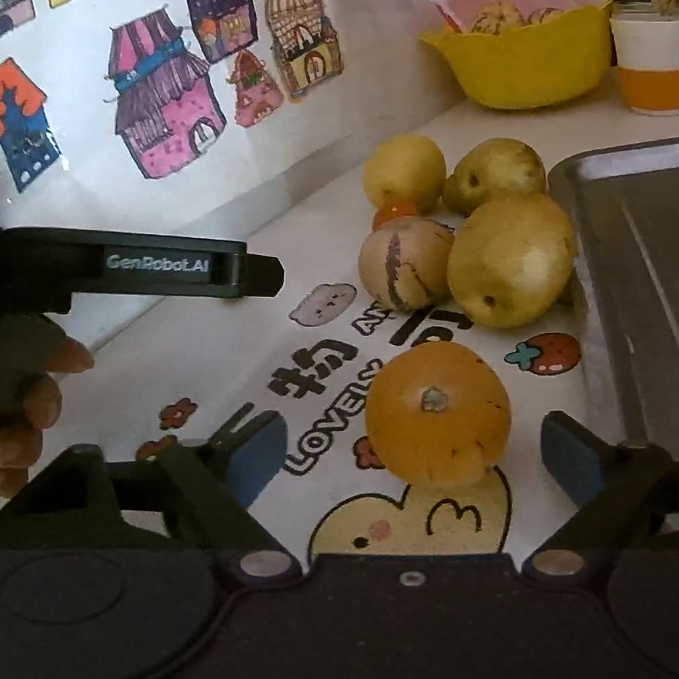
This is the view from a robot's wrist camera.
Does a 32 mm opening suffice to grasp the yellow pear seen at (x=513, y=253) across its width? No.
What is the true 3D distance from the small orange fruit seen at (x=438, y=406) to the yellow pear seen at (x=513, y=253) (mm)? 89 mm.
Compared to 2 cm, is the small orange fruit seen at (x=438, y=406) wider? Yes.
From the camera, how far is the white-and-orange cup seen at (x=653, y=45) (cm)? 36 cm.
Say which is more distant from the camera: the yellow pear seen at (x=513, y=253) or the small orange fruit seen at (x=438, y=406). The yellow pear.
